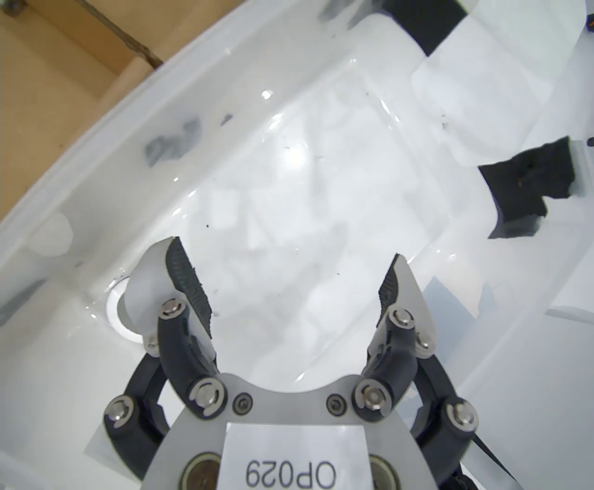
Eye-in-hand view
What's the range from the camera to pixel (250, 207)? Roughly 0.156 meters.
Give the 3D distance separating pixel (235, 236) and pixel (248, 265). Roughly 0.022 meters.
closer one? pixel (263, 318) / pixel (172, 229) Pixel (172, 229).
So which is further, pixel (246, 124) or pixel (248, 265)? Pixel (248, 265).
